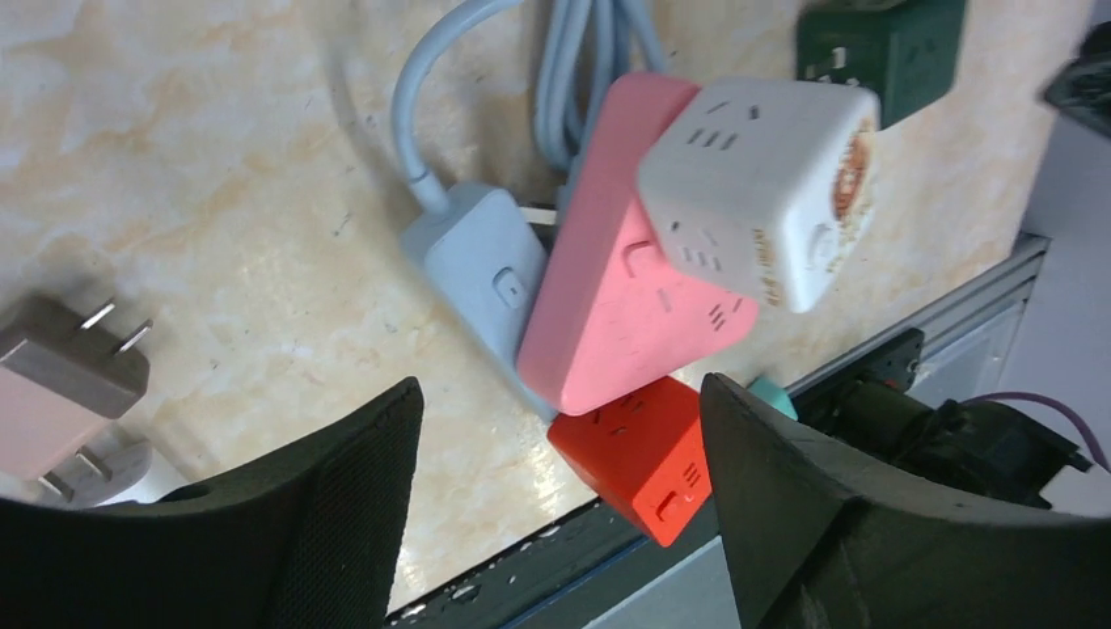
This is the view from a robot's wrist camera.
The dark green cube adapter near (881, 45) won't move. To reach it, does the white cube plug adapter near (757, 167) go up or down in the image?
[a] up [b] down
[a] up
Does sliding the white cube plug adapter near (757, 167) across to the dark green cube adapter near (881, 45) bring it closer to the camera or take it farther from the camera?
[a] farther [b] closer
[a] farther
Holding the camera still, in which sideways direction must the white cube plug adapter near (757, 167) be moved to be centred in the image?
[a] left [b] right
[a] left
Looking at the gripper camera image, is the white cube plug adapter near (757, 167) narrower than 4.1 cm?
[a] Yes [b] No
[b] No
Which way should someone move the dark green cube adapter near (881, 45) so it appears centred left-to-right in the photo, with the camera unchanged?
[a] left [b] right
[a] left
